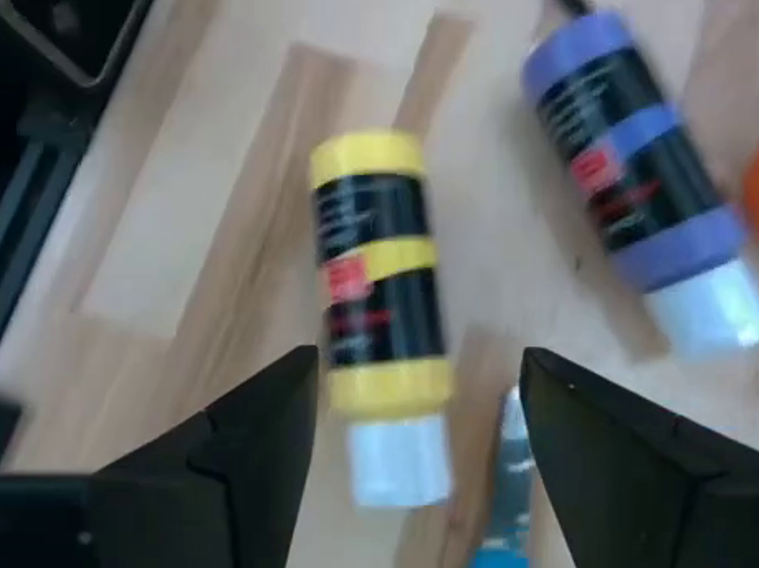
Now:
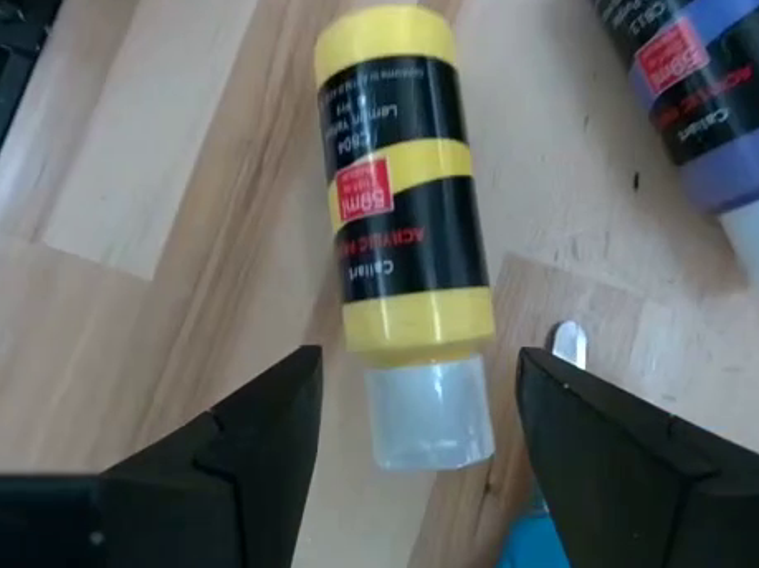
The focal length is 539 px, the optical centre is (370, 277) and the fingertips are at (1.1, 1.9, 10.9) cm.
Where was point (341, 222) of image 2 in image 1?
[328, 302]
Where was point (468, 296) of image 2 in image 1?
[430, 364]
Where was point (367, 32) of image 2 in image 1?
[352, 152]
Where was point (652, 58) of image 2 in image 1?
[582, 169]
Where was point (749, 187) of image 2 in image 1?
[662, 275]
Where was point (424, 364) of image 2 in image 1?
[395, 420]
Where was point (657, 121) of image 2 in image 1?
[589, 217]
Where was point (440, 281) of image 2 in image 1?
[408, 351]
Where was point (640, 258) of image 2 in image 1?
[582, 329]
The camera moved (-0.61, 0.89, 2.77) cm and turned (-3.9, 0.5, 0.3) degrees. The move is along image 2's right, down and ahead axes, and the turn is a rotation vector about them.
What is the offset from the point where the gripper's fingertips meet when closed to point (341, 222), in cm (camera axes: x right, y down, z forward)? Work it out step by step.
Same point in image 1: (328, 302)
Lens distortion: small
Without the rotation = (328, 302) rotated by (3.9, -0.5, -0.3) degrees = (323, 266)
Shift in y = 266 - 222 = 44 px
Pixels from centre = 266 - 277 = -11 px
Depth = (focal length · move down - pixels from centre · move ahead) / shift = (539 · 0.89 - (-11) · 2.77) / 44 = (479.71 - (-30.47)) / 44 = 510.18 / 44 = 11.6 cm
Right of the camera = (x - centre x) · depth / focal length = (341 - 370) · 11.6 / 539 = -0.6 cm
Down from the camera = (y - centre y) · depth / focal length = (222 - 277) · 11.6 / 539 = -1.2 cm
Offset = (right, down, depth) - fingertips = (-0.6, -1.2, 11.6) - (1.1, 1.9, 10.9) = (-1.7, -3.1, 0.7) cm
Is that point where the fingertips would close? no
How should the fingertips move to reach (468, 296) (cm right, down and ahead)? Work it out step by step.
Same point in image 1: (430, 364)
Lens distortion: small
Without the rotation = (430, 364) rotated by (3.9, -0.5, -0.3) degrees = (425, 326)
Shift in x = 425 - 468 = -43 px
Pixels from centre = 425 - 370 = 55 px
Depth = (focal length · move right - pixels from centre · move ahead) / shift = (539 · (-0.61) - 55 · 2.77) / (-43) = (-328.79 - 152.35) / (-43) = -481.14 / (-43) = 11.2 cm
Right of the camera = (x - centre x) · depth / focal length = (468 - 370) · 11.2 / 539 = 2.0 cm
Down from the camera = (y - centre y) · depth / focal length = (296 - 277) · 11.2 / 539 = 0.4 cm
Offset = (right, down, depth) - fingertips = (2.0, 0.4, 11.2) - (1.1, 1.9, 10.9) = (0.9, -1.5, 0.3) cm
Is that point where the fingertips would close? maybe
